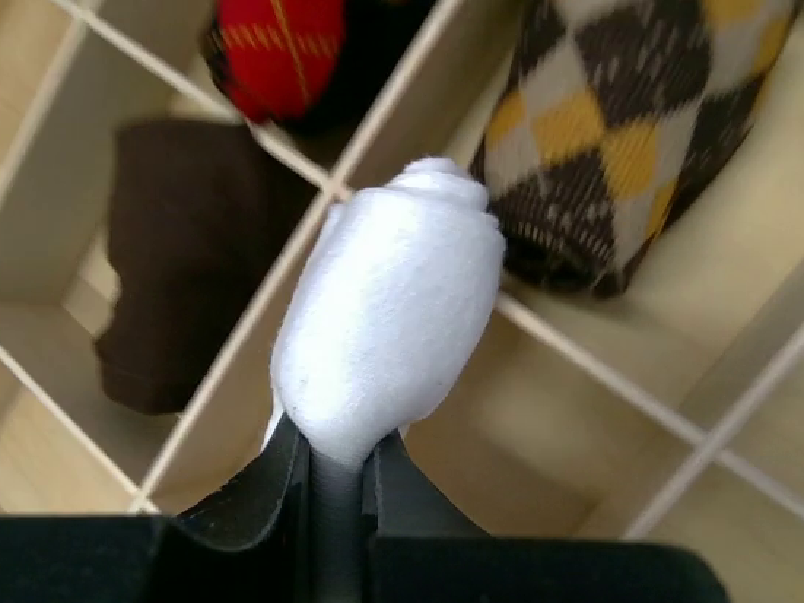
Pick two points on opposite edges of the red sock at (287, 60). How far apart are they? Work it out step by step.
Real size ≈ 2.9 cm
Edge pixels: (226, 60), (336, 60)
Apparent size = 336 - 226 = 110 px
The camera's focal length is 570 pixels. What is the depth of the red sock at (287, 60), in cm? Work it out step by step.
Distance = focal length * real size / apparent size = 570 * 2.9 / 110 = 15.0 cm
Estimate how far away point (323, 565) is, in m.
0.109
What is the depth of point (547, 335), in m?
0.131
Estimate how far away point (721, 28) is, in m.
0.111
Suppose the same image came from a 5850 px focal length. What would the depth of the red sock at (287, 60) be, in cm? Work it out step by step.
Distance = focal length * real size / apparent size = 5850 * 2.9 / 110 = 154.2 cm
